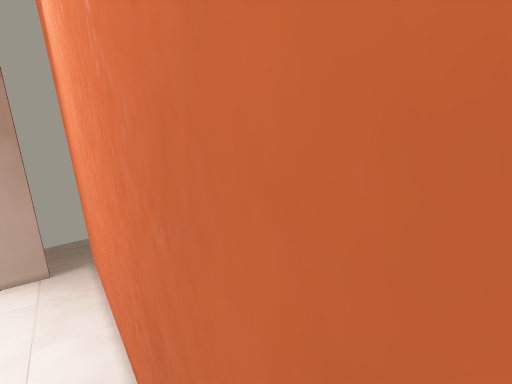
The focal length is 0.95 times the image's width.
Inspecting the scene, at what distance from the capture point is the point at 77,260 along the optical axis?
111.93 inches

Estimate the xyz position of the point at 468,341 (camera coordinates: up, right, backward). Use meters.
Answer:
(-0.031, 0.044, -0.101)

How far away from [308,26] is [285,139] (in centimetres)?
4.0

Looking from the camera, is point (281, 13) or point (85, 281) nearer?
point (281, 13)

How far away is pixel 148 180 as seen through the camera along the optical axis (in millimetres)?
432

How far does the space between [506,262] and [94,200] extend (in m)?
1.334

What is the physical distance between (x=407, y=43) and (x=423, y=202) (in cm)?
3.3

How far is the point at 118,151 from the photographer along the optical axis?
23.30 inches

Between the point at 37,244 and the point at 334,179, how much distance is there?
8.686 feet

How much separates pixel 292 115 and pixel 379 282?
0.058 metres

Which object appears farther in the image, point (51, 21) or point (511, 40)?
point (51, 21)

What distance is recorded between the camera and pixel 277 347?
211 mm

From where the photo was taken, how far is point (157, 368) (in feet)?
2.325

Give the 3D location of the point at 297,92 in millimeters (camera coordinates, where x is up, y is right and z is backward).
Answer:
(30, 12, -147)

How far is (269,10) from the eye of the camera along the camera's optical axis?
0.152 meters

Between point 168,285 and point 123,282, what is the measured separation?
0.560 m

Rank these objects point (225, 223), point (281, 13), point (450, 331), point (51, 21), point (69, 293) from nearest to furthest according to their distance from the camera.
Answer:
point (450, 331) → point (281, 13) → point (225, 223) → point (51, 21) → point (69, 293)

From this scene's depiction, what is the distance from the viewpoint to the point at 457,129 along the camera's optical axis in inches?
3.62

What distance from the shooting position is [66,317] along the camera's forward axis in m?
1.892

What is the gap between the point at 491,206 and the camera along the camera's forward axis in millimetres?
88

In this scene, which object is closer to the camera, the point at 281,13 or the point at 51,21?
the point at 281,13

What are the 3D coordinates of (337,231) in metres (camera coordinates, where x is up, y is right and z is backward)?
(-0.011, 0.024, -0.142)

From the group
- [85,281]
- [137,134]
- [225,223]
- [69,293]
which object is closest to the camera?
[225,223]
